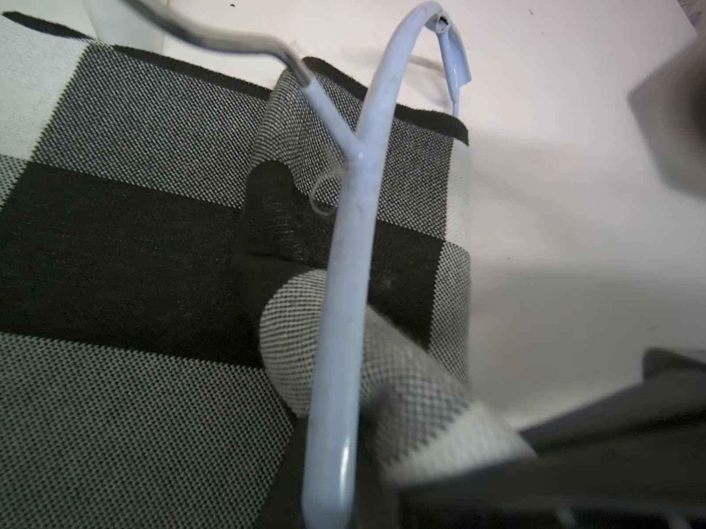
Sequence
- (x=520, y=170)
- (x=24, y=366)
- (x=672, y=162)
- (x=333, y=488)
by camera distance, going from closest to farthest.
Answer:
(x=333, y=488), (x=24, y=366), (x=520, y=170), (x=672, y=162)

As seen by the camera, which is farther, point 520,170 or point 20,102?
point 520,170

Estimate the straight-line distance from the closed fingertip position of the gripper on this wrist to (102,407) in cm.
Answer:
9.6

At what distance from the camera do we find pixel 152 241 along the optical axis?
0.137 m

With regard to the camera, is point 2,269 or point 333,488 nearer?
point 333,488

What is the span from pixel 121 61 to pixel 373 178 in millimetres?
178

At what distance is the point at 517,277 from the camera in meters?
0.209

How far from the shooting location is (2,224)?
11.8 cm

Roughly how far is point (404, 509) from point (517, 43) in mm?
373

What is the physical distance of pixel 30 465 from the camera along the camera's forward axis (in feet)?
0.331

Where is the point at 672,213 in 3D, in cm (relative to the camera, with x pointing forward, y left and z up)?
(28.9, -28.1, 4.3)

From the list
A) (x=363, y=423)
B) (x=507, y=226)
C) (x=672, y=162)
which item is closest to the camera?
(x=363, y=423)

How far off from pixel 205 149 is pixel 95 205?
60 mm

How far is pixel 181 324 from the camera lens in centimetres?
13.1

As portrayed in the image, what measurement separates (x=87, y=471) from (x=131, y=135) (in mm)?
145

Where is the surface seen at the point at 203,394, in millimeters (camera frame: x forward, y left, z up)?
(126, 66, -54)

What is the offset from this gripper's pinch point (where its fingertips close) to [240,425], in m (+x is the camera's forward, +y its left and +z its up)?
(0.032, 0.041, -0.017)

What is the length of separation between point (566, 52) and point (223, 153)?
14.37 inches

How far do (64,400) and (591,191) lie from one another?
0.363m

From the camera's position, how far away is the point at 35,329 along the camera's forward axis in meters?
0.112

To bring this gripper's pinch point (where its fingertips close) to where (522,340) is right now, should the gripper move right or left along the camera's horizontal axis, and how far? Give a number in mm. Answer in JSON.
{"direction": "right", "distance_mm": 113}

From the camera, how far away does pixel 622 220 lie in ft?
0.864

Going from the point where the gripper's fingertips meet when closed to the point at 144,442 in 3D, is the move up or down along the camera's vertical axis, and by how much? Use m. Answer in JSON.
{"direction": "down", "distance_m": 0.019}

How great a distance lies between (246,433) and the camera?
0.417 ft

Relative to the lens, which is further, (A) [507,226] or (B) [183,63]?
(A) [507,226]

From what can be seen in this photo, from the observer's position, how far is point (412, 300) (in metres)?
0.149

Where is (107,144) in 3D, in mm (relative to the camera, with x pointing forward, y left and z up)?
(141, 127, 58)
